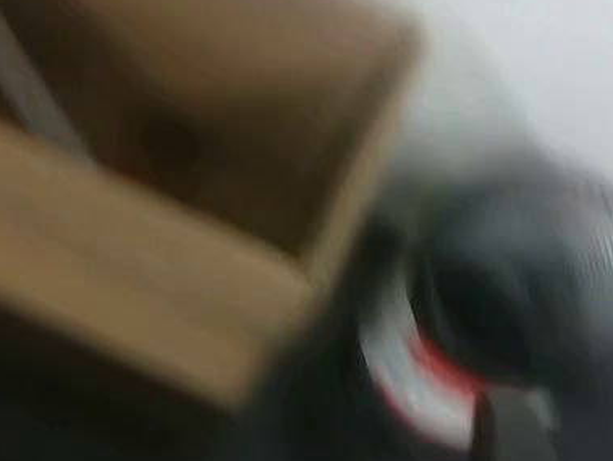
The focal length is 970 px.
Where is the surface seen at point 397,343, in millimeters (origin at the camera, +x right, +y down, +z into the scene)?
(35, 43, 370)

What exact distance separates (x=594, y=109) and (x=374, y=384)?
0.14 metres

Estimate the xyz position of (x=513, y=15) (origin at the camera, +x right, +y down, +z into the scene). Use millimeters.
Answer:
(73, -76, 353)

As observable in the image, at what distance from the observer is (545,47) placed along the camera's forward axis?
1.171ft

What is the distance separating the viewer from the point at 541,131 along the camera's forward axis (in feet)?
1.27

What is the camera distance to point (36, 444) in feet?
1.17

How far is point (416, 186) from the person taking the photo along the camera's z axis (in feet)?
1.45

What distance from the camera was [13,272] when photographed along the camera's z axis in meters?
0.35

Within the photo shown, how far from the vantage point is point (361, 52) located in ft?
1.20

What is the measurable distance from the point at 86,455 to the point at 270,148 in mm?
154

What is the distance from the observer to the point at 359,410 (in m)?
0.40

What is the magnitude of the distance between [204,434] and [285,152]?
12.8cm

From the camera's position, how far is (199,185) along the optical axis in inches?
16.80

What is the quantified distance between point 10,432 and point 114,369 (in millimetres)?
45

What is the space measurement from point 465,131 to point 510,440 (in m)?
0.31

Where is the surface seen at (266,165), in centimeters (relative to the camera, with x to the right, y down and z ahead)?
(-1.8, -2.9, 43.9)

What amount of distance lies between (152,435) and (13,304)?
0.07m

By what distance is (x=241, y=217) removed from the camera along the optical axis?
1.394 feet
